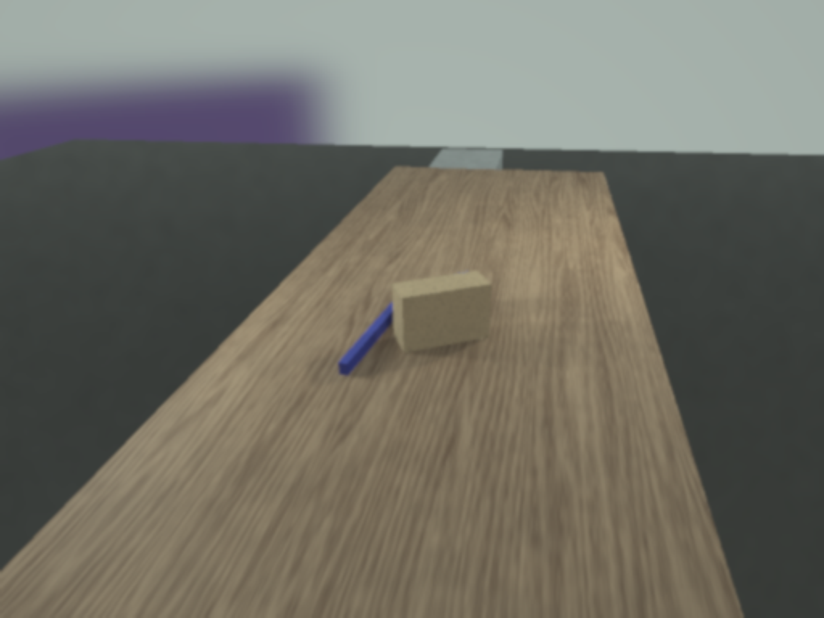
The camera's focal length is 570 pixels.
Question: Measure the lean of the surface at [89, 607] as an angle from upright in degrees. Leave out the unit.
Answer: 90

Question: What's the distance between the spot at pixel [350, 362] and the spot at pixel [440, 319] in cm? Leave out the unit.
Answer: 14

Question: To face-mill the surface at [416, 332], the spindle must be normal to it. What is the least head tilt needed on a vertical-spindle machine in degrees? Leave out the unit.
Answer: 90

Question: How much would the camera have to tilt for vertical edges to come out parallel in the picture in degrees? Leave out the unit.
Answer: 27

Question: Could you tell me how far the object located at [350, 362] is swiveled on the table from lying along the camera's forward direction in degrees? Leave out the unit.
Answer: 21

